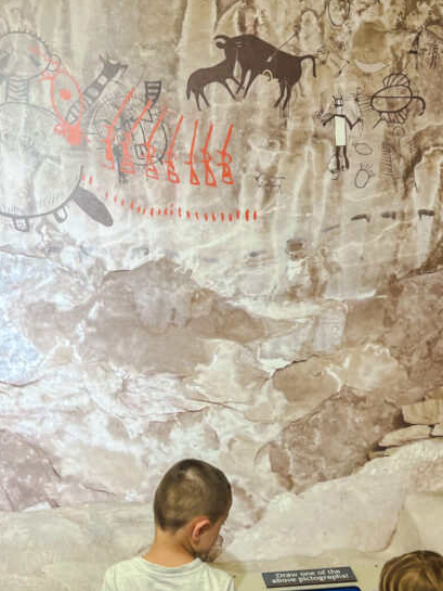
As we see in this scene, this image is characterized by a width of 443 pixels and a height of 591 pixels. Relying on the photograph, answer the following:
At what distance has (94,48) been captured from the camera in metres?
3.41

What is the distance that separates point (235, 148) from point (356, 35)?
0.70m

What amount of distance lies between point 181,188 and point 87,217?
41cm

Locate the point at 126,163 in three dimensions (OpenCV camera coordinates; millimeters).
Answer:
(-387, -530, 3488)

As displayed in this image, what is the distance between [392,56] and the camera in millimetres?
3729

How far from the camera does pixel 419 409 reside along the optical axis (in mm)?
3863

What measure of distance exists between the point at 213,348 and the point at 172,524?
153 cm

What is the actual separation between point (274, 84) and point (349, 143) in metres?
0.40

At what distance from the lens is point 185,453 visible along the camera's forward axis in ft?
11.8

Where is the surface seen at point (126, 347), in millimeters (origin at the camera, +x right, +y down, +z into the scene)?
(-397, 218, 3527)

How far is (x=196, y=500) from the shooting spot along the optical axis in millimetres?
2124

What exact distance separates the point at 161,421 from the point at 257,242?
854 millimetres

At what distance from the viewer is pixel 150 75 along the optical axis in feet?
11.4

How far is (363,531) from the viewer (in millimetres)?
3647

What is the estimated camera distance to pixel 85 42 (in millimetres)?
3402

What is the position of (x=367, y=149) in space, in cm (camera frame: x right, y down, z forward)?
(62, -62, 373)

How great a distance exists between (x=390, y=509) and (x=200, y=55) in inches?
82.0

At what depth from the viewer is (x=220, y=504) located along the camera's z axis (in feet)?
7.09
